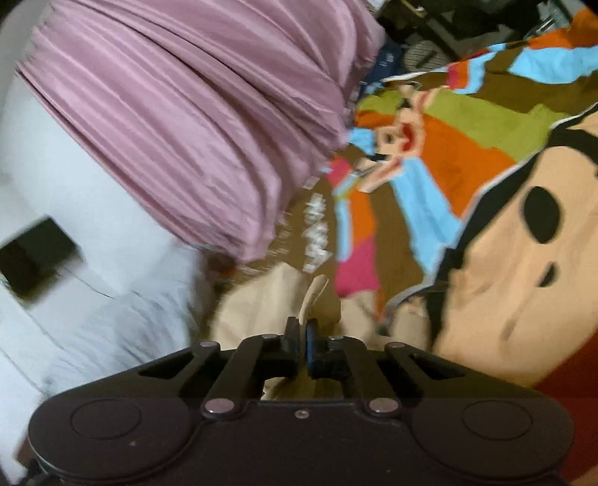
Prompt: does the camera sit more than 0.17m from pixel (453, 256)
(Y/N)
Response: Y.

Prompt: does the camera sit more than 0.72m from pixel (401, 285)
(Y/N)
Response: N.

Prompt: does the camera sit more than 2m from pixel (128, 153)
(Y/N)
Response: N.

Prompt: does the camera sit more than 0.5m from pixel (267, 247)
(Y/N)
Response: Y.

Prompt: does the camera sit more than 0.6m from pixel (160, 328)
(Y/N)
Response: Y.

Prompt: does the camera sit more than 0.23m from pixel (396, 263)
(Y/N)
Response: Y.

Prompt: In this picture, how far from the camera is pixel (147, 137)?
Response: 1.201m.

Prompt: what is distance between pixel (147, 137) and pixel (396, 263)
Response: 1.422m.

